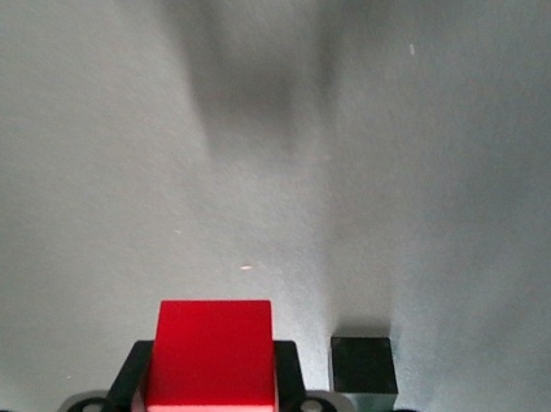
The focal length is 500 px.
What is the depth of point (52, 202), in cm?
22.9
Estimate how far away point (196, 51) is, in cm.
17.1
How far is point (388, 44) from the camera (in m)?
0.166
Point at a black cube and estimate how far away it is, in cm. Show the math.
Pixel: (363, 364)
Opposite edges: (331, 377), (396, 377)
Size in pixels = 396 - 331 = 65 px
Real size ≈ 3.6 cm
Depth = focal length * real size / size in pixels = 500 * 3.6 / 65 = 27.7 cm
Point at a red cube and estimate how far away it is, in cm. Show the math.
Pixel: (211, 377)
Opposite edges: (148, 378), (276, 378)
Size in pixels = 276 - 148 = 128 px
Real size ≈ 3.6 cm
Depth = focal length * real size / size in pixels = 500 * 3.6 / 128 = 14.1 cm
